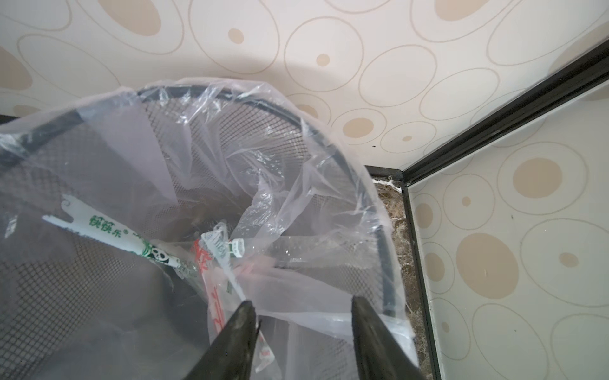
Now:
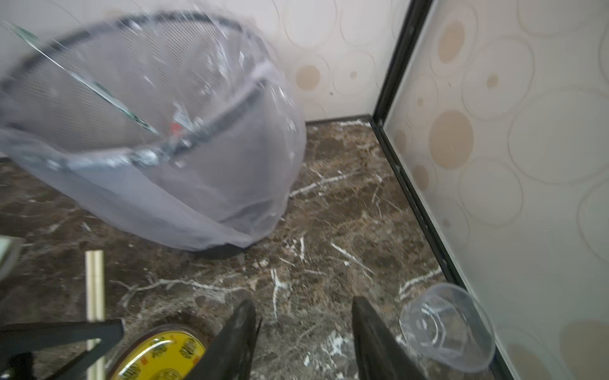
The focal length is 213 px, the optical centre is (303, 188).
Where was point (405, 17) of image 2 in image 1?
[494, 110]
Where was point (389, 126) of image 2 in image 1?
[416, 192]
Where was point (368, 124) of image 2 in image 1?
[399, 190]
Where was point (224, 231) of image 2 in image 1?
out of view
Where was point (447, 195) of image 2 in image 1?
[458, 307]
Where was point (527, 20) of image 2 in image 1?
out of view
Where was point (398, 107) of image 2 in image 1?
[436, 183]
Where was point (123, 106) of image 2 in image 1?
[136, 250]
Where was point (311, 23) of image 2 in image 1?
[393, 85]
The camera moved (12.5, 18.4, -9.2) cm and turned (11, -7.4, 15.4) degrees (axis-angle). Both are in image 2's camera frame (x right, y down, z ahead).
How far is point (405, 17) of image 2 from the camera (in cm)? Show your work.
Match in image 1: (494, 110)
Lens distortion: small, but non-square pixels can throw off triangulation
Depth ≈ 43.4 cm
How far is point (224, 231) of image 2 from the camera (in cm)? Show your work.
Match in image 1: out of view, so can't triangulate
Depth ≈ 24.5 cm
